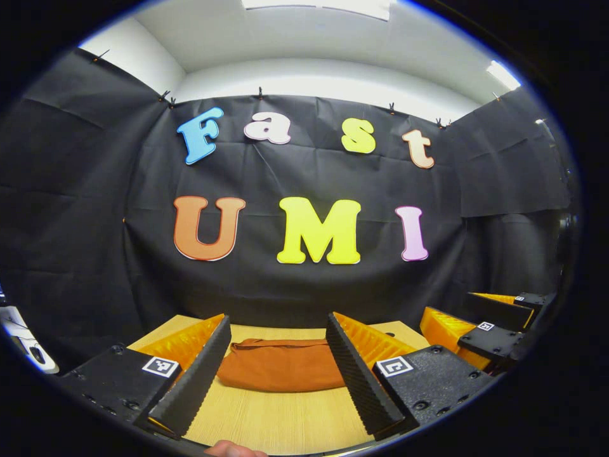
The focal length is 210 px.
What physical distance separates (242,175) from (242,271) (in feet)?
1.538

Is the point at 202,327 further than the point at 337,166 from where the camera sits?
No

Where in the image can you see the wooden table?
[266,419]

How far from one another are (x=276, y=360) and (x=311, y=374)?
0.441 feet

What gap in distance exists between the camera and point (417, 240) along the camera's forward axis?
0.825m

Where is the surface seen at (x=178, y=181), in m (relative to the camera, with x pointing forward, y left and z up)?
(0.805, 0.590, 0.257)

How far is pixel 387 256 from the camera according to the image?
81.0 cm

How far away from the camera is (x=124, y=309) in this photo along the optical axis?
62.7cm

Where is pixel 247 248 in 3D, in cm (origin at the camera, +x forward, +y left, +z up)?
(78.8, 23.0, -9.1)

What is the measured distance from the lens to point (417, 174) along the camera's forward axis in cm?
86.6

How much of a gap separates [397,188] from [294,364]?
0.909 m

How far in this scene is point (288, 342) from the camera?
0.670 meters

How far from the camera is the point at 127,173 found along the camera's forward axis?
27.94 inches

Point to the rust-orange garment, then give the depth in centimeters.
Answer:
(280, 372), 49.6 centimeters

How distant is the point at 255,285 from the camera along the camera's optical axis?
77.2cm

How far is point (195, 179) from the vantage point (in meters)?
0.812

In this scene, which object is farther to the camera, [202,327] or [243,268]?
[243,268]

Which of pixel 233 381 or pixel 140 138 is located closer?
pixel 233 381

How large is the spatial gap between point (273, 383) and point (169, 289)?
0.666 metres
